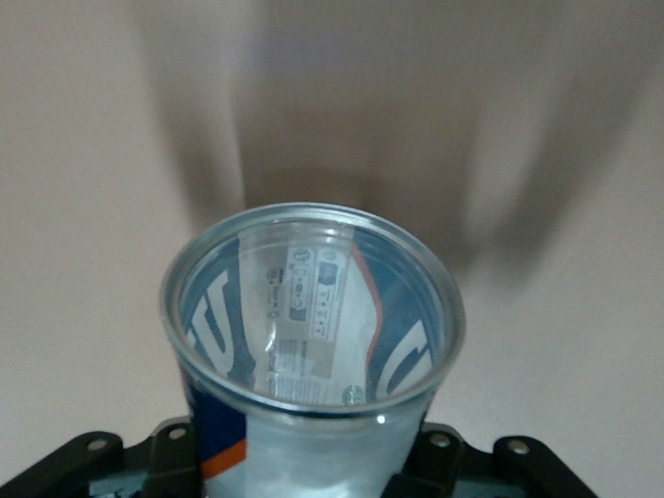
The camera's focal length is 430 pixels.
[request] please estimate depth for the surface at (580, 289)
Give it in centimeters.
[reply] 15.4 centimeters.
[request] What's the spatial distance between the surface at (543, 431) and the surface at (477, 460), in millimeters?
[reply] 113 millimeters.
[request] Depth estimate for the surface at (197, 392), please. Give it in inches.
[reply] 3.7 inches.
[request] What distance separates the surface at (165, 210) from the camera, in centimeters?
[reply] 15.8 centimeters.
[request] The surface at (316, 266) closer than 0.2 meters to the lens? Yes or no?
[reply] Yes.
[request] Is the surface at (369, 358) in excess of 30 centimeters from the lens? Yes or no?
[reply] No.
